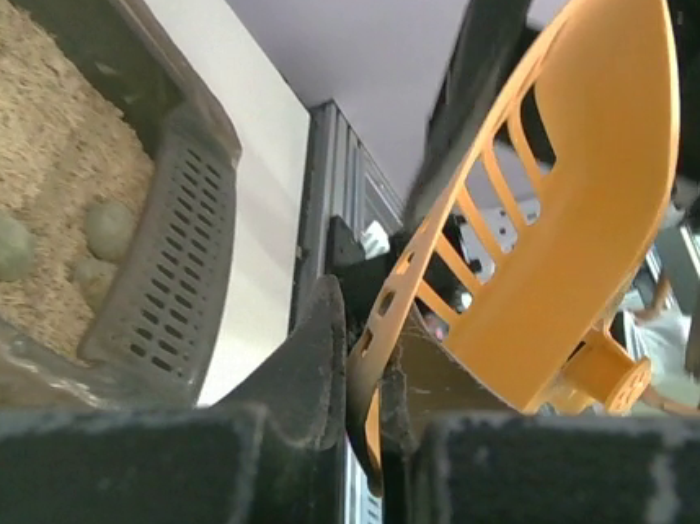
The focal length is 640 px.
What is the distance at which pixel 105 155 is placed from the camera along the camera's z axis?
1.291ft

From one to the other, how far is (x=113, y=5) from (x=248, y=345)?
0.261 meters

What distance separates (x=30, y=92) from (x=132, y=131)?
76 mm

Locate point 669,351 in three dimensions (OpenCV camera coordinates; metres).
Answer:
(1.208, 0.338, 2.368)

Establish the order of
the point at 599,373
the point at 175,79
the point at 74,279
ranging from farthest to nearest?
the point at 175,79, the point at 74,279, the point at 599,373

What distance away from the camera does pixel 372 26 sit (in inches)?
30.88

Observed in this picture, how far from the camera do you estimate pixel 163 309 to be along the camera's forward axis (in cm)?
32.0

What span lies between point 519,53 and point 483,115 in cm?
2.6

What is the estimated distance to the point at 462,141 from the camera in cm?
20.6

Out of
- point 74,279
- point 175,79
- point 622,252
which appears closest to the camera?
point 622,252

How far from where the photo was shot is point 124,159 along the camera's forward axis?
0.407m

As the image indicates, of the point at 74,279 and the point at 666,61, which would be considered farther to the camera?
the point at 74,279

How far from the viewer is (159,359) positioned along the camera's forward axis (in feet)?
1.002

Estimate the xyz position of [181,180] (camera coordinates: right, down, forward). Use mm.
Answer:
(-98, -48, 372)

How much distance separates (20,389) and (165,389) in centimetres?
7.4

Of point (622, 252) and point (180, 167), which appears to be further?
point (180, 167)

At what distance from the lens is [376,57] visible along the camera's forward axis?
0.816 m

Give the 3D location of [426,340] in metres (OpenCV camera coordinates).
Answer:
(0.013, 0.013, 0.105)

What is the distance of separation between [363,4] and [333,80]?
11.6 centimetres

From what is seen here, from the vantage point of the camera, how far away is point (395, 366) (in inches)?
3.68

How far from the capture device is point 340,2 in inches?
29.96

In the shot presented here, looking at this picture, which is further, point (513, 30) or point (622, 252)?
point (513, 30)

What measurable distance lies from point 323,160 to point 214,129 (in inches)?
14.53
